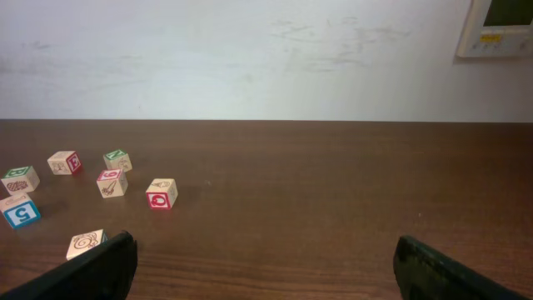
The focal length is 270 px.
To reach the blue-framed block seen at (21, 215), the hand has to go left.
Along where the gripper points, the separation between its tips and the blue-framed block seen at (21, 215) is 20.5 cm.
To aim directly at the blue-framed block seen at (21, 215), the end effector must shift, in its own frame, down.
